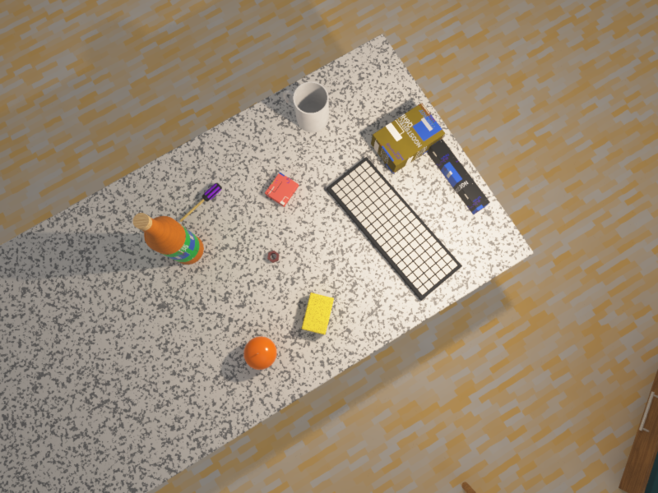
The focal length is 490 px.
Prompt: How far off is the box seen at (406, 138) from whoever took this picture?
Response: About 3.9 ft.

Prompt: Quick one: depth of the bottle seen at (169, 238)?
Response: About 3.2 ft.

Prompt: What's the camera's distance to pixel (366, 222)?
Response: About 3.9 ft.

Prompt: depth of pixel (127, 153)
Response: About 7.4 ft.

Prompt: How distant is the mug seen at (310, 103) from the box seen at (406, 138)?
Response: About 0.9 ft.

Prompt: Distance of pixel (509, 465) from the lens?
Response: About 6.5 ft.

